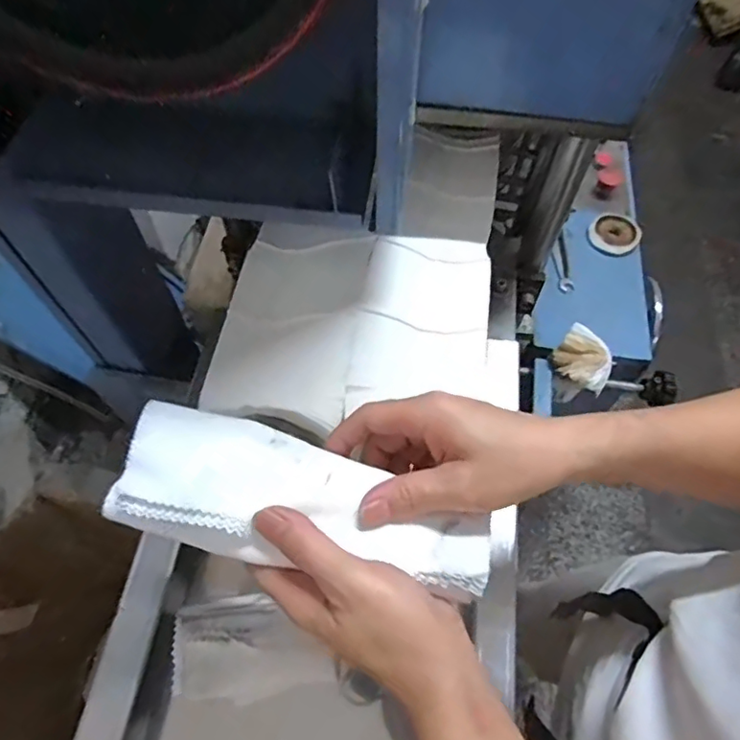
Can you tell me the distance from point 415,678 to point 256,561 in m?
0.102

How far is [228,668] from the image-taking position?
0.429m

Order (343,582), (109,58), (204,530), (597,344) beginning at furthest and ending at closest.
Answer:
(597,344) > (109,58) > (204,530) > (343,582)

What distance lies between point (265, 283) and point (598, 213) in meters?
0.657

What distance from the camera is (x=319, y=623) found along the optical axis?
0.285 m

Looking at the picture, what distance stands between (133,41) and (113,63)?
2.6cm

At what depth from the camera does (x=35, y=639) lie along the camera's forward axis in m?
0.743

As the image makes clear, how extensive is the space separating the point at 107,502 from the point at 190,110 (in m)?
0.282

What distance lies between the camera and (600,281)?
85.5 centimetres

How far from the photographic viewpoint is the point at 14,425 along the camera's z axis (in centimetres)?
136.2

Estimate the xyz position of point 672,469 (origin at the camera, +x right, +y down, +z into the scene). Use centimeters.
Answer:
(18.4, 6.1, 34.3)

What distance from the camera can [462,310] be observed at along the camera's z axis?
1.621ft

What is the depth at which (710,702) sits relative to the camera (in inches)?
13.06

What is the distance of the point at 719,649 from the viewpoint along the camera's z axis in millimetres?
358

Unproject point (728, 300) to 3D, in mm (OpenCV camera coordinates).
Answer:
(1104, -214, 1728)

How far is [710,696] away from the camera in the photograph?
335mm

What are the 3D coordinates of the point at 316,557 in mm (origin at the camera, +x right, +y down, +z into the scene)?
(-27, 94, 283)

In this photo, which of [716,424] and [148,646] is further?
[148,646]

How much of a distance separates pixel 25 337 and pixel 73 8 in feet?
3.377

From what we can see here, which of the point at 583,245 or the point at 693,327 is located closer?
the point at 583,245

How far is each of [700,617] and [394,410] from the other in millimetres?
274

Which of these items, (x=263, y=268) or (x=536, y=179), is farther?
(x=536, y=179)

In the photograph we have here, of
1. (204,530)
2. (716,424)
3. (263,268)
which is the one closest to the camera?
(204,530)
